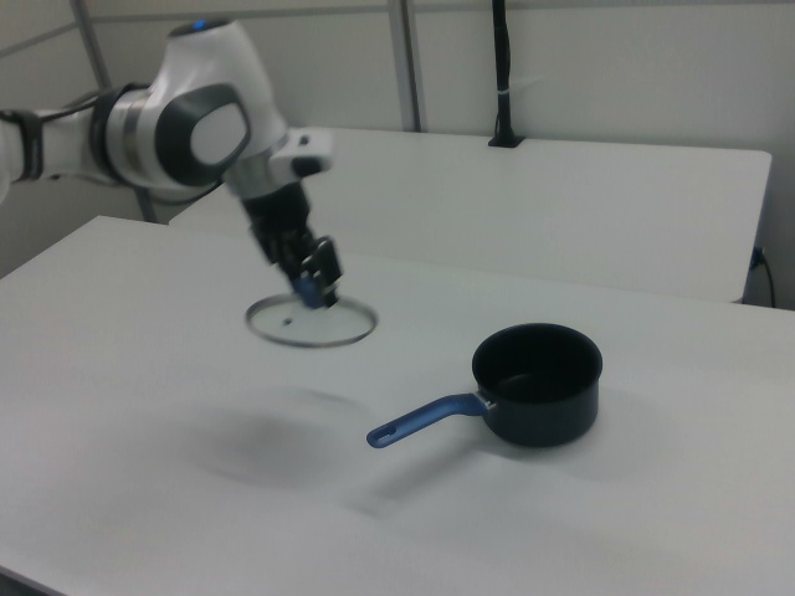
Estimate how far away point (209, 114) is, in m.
0.719
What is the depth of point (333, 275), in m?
0.902
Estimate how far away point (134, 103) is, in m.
0.731
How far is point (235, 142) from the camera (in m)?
0.750
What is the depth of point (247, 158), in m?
0.804
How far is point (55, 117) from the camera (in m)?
0.731
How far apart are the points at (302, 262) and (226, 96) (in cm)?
23.0
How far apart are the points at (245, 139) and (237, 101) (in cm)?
3.8
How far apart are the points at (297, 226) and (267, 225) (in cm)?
3.4
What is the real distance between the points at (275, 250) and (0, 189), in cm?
38.6
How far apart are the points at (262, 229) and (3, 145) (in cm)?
33.3
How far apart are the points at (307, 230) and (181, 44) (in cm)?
24.8
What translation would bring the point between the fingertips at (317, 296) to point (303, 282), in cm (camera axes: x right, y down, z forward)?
-2.0, -1.8, 1.8
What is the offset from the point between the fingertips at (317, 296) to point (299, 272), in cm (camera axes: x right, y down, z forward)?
-2.4, -3.1, 0.9
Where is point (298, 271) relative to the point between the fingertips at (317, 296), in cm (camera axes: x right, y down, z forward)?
-2.5, -3.2, 0.7
